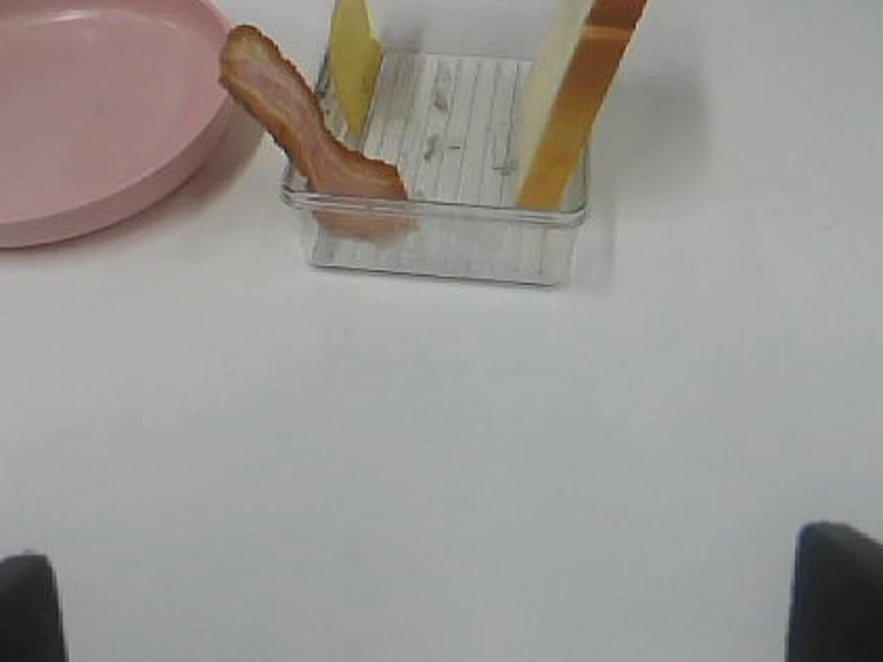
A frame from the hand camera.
How much left-right adjustment before the fingers are lined up with the bacon strip in centimetres? Count right as positive.
-5.4
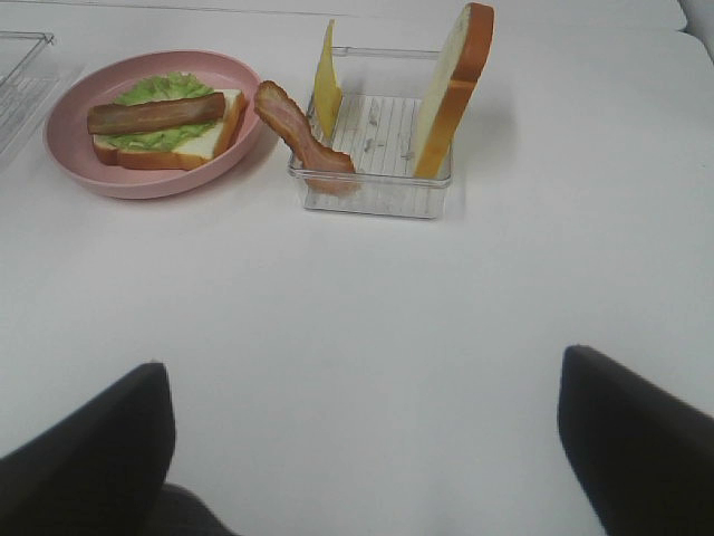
How much left-right adjustment before the fingers are lined up with the slice near column 464, row 53 in centimetres? Positive means right.
+8.4
